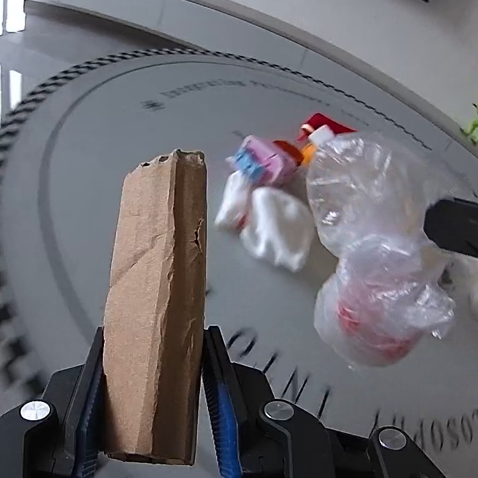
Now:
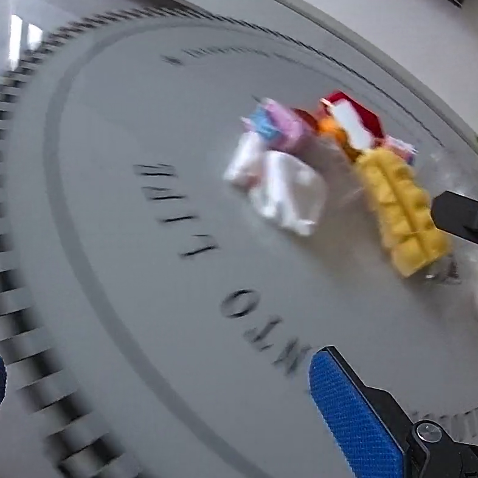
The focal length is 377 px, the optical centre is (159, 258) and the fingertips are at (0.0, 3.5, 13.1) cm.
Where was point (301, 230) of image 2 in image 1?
[293, 265]
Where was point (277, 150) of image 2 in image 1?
[262, 187]
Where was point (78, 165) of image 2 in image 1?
[73, 223]
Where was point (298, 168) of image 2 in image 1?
[284, 202]
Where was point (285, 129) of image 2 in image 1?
[267, 165]
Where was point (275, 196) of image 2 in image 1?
[265, 234]
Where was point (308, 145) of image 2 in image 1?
[292, 176]
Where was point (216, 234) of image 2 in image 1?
[211, 280]
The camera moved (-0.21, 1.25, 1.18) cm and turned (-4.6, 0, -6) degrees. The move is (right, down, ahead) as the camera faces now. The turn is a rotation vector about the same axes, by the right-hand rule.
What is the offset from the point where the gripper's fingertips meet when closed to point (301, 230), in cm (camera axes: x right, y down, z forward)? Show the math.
Same point in image 1: (293, 265)
Lens distortion: too large to triangulate
Estimated depth ~ 24.8 cm
Right of the camera ~ 9.8 cm
Down from the camera ~ -2.0 cm
Offset = (right, down, depth) - fingertips = (9.8, -2.0, 24.8) - (0.0, 3.5, 13.1) = (9.8, -5.5, 11.7) cm
Is that point where the fingertips would close? no
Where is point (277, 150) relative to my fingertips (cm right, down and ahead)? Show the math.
Same point in image 1: (262, 187)
Lens distortion: too large to triangulate
Estimated depth ~ 29.1 cm
Right of the camera ~ 9.7 cm
Down from the camera ~ -8.9 cm
Offset = (right, down, depth) - fingertips = (9.7, -8.9, 29.1) - (0.0, 3.5, 13.1) = (9.7, -12.4, 16.0) cm
Is that point where the fingertips would close? no
